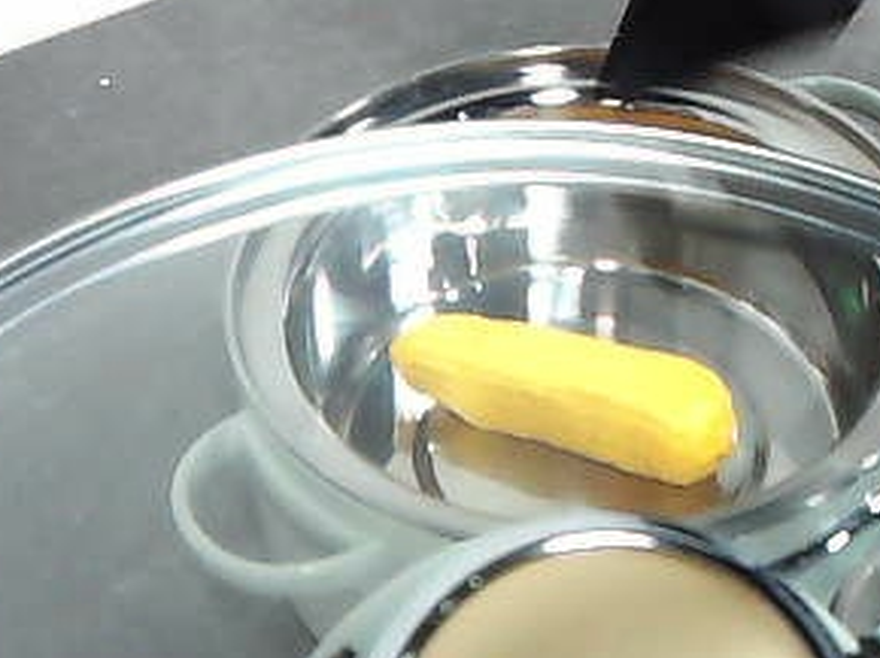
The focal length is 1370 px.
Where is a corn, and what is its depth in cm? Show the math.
Location: (650, 410)
Endpoints: (397, 340), (735, 437)
Size in the image = sqrt((735 - 397)**2 + (437 - 340)**2) = 352 px
True size ~ 11.4 cm
Depth = focal length * true size / size in the image = 1370 * 11.4 / 352 = 44.4 cm
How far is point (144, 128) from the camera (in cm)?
71.8
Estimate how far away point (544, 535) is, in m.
0.117
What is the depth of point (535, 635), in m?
0.110
